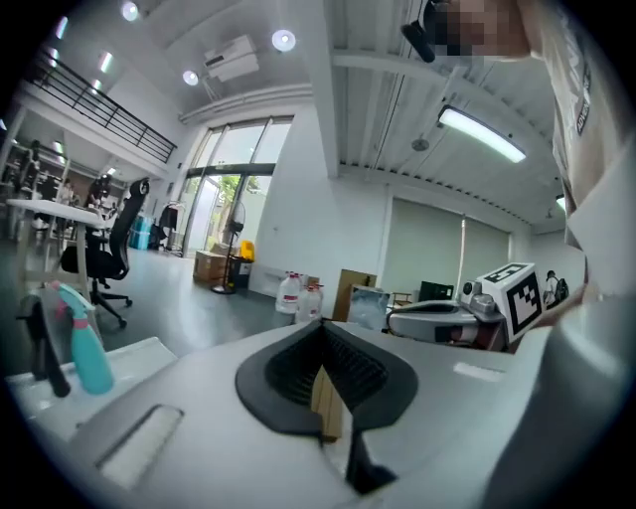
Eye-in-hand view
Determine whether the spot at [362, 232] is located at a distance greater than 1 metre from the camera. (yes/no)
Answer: yes
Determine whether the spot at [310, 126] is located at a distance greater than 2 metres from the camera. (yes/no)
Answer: yes
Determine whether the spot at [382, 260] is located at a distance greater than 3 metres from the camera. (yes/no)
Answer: no
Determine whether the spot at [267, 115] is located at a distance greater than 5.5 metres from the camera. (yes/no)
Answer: no
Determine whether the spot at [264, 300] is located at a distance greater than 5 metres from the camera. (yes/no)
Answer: no
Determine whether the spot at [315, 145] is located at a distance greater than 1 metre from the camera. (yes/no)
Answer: yes
